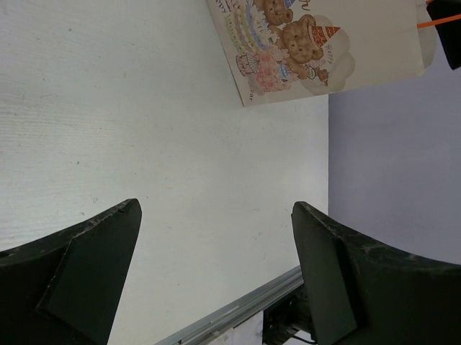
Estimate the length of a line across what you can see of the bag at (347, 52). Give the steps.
Real span ≈ 29.5 cm
Edges: (225, 52), (433, 52)
Span in the image = 433 − 225 = 208 px
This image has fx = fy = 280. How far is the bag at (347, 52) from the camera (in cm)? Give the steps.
Distance = focal length × real span / span in the image = 280 × 29.5 / 208 = 39.7 cm
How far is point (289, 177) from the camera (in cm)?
63.1
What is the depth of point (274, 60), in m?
0.417
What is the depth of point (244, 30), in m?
0.417
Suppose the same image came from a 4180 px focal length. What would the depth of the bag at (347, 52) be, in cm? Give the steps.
Distance = focal length × real span / span in the image = 4180 × 29.5 / 208 = 592.8 cm
